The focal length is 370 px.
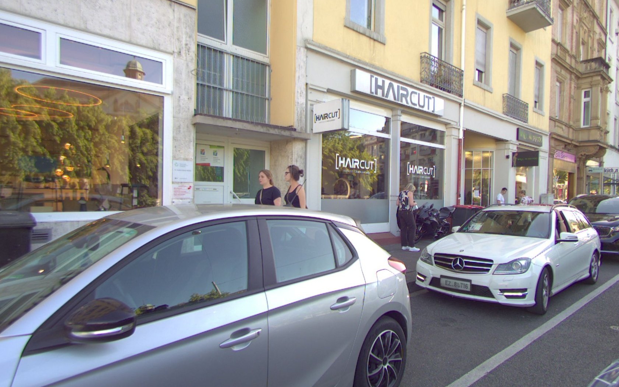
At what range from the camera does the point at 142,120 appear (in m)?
7.56

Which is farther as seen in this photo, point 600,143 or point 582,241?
point 600,143

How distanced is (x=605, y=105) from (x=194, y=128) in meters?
25.2

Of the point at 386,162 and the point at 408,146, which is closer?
the point at 386,162

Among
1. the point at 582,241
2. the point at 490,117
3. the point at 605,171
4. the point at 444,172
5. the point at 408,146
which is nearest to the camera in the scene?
the point at 582,241

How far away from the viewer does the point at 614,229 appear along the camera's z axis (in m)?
8.71

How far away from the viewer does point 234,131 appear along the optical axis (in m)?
7.32

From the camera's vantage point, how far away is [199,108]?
7.10 meters

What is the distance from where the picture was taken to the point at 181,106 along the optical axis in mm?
6132

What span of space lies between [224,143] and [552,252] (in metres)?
6.04

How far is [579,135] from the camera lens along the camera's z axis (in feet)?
69.1

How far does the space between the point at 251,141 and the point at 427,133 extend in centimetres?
887

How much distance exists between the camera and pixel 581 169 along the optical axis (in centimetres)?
2239

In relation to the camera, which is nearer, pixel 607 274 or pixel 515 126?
pixel 607 274

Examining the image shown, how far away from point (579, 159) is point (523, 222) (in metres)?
17.8

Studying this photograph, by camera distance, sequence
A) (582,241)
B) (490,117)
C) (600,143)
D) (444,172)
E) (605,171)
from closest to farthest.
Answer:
(582,241) → (444,172) → (490,117) → (600,143) → (605,171)

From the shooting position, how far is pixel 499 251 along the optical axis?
4.87 m

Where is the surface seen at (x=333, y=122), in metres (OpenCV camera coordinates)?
(0.48, -1.39, 7.50)

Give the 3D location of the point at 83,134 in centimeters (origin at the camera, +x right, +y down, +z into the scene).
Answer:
(-901, -228, 1468)

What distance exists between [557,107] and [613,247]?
40.7 feet

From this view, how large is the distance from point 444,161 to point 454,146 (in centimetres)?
58

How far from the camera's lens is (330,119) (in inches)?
299

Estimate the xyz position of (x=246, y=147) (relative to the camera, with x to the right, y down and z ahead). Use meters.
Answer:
(-1.37, -0.97, 7.99)
